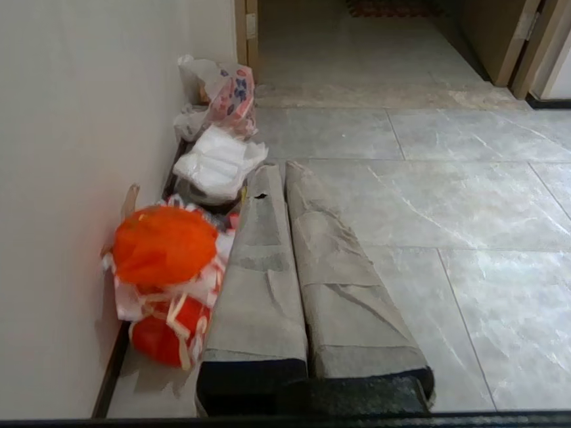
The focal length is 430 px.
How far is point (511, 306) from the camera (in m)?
0.996
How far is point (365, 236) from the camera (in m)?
1.181
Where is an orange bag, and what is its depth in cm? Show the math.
Pixel: (163, 242)
Edges: (112, 248), (215, 243)
Apparent span = sqrt((215 - 112)^2 + (248 - 243)^2) = 103 px
Actual span: about 19.1 cm
Distance from the camera = focal length * actual span / apparent span = 430 * 19.1 / 103 = 79.7 cm
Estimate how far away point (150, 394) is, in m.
0.863
